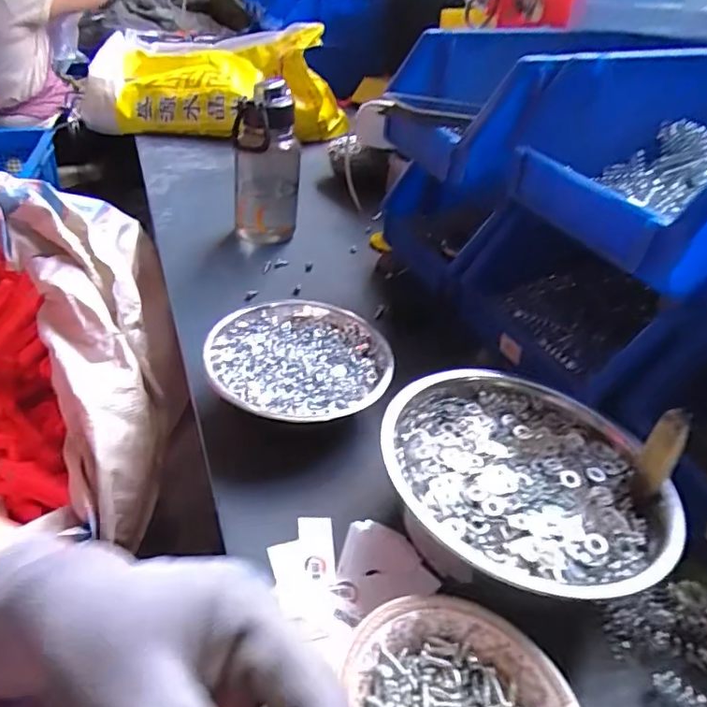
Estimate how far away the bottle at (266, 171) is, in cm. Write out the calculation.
Endpoints: (264, 79), (269, 244)
Physical size ≈ 23.5 cm
Size in pixels = √((269 - 264)² + (244 - 79)²) = 165 px
Focal length ≈ 530 px
Distance from the camera = focal length · physical size / size in pixels = 530 · 23.5 / 165 = 75.5 cm
